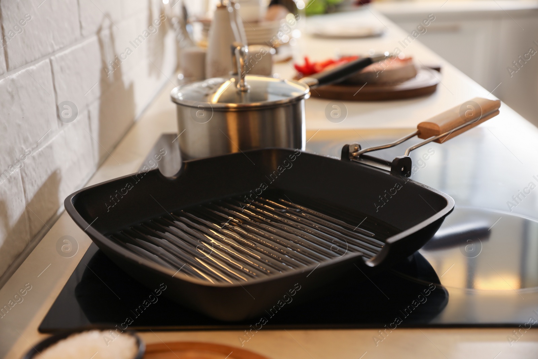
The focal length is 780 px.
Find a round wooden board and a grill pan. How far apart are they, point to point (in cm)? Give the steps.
Round wooden board: pixel (382, 91), depth: about 128.9 cm
Grill pan: pixel (268, 220), depth: about 82.0 cm
Difference across the image: about 26.5 cm
Depth difference = 128.9 - 82.0 = 46.9 cm
Straight-line distance = sqrt(difference across the image^2 + depth difference^2) = sqrt(26.5^2 + 46.9^2) = 53.9 cm
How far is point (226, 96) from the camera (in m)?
0.925
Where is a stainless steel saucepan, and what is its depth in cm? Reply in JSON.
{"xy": [248, 110], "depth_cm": 90.9}
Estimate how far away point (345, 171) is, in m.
0.857
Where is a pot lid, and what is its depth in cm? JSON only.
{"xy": [238, 97], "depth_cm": 92.2}
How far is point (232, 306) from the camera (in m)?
0.648
